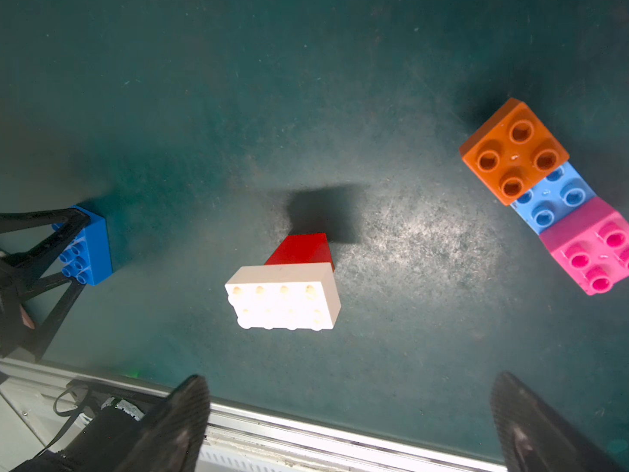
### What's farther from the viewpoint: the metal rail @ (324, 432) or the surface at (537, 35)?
Farther: the metal rail @ (324, 432)

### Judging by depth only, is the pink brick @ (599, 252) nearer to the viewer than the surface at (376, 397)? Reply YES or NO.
YES

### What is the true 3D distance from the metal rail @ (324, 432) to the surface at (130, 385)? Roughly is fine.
Roughly 0.27 m.

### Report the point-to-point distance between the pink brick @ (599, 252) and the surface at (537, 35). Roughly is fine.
~0.10 m

